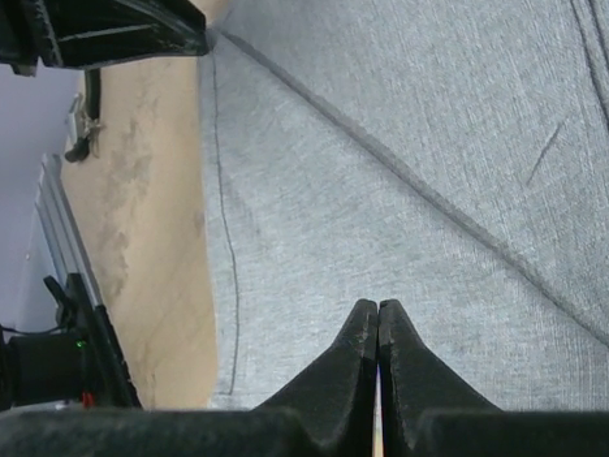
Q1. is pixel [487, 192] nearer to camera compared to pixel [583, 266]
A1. Nope

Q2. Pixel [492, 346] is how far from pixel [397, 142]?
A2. 9 cm

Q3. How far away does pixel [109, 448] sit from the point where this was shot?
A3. 3 cm

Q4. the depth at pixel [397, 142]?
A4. 24 cm

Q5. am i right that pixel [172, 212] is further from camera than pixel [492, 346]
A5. Yep

